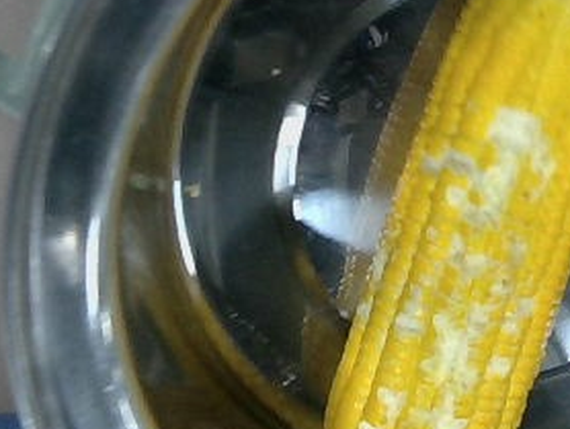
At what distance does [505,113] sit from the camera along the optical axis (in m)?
0.220

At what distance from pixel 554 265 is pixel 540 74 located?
48 mm

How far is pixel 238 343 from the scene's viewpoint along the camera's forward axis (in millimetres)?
266

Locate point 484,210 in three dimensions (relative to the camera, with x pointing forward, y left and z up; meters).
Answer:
(0.224, -0.048, 0.001)

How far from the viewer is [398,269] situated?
23.4 cm

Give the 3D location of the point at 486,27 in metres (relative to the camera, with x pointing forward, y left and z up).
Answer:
(0.225, -0.049, 0.045)

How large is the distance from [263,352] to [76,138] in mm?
110

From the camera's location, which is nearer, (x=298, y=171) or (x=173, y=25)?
(x=173, y=25)

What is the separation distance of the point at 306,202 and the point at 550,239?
8.1cm

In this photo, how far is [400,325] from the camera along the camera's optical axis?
0.765ft

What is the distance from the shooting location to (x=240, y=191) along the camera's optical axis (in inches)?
10.63

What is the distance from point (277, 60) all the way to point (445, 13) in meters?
0.049

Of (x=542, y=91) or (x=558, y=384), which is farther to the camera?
(x=558, y=384)

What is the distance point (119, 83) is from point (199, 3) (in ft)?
0.073

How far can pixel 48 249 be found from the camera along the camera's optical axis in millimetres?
187

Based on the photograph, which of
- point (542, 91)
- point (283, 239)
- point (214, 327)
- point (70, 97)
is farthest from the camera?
point (283, 239)

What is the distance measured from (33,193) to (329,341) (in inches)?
4.89

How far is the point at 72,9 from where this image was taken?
0.558ft

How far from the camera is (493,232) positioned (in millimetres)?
225

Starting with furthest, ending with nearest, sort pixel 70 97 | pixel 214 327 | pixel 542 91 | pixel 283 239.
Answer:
pixel 283 239 → pixel 214 327 → pixel 542 91 → pixel 70 97

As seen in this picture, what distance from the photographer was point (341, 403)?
0.808 ft

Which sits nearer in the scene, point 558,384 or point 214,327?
point 214,327

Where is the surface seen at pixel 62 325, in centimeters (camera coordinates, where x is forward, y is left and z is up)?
(19.3, 4.3, -2.1)
